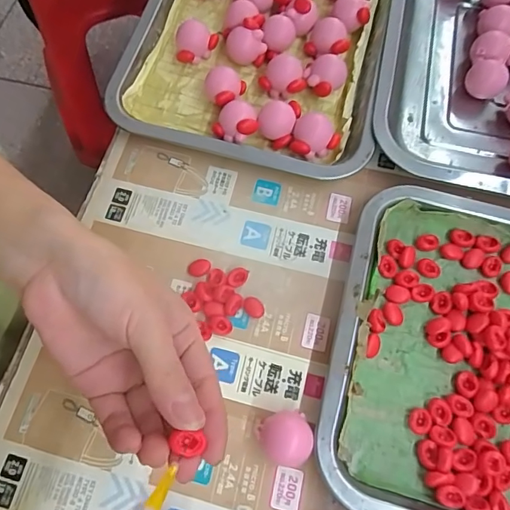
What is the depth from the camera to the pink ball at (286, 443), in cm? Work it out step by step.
Edges: (287, 411), (287, 467)
True size parallel to the image plane ≈ 3.3 cm
Size in pixels = 467 − 411 = 56 px
Focal length ≈ 450 px
Depth = focal length × true size ÷ size in pixels = 450 × 3.3 ÷ 56 = 26.5 cm
